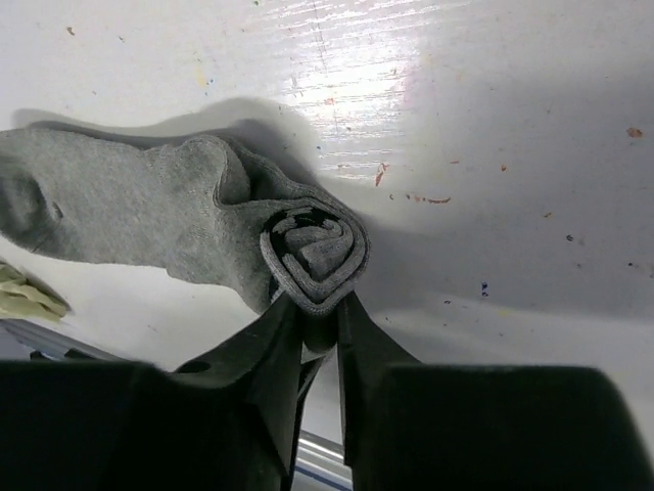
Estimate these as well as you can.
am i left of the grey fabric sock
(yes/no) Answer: no
